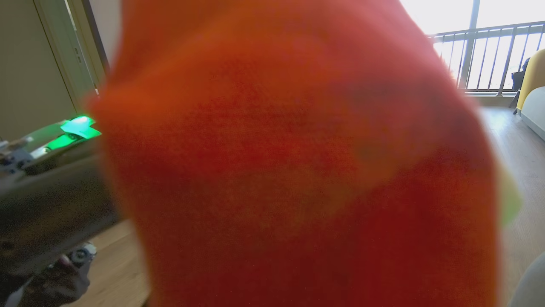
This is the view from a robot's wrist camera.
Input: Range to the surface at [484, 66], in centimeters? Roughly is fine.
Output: 261 cm.
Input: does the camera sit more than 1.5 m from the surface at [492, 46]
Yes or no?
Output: Yes.
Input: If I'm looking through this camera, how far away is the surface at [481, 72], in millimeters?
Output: 2636 mm.
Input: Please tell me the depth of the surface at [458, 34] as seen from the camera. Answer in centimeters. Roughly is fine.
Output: 270 cm.
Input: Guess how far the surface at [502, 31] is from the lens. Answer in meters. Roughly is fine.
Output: 2.41 m.
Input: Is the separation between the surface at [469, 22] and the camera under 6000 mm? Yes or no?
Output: Yes.
